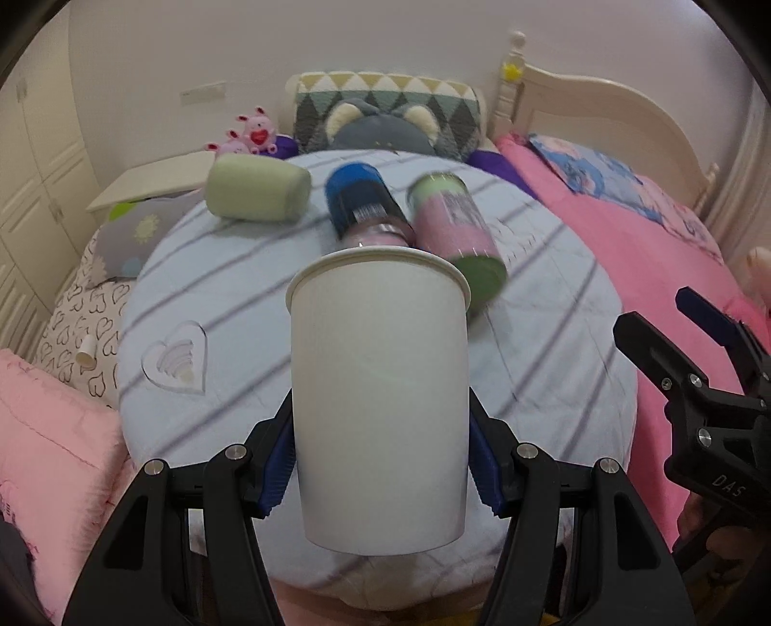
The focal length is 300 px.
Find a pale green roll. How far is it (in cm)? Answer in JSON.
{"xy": [253, 188], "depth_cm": 26.1}
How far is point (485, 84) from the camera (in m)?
0.86
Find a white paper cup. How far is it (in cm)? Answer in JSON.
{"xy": [378, 316], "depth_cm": 8.4}
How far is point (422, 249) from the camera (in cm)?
22.6
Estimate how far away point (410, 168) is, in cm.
40.5
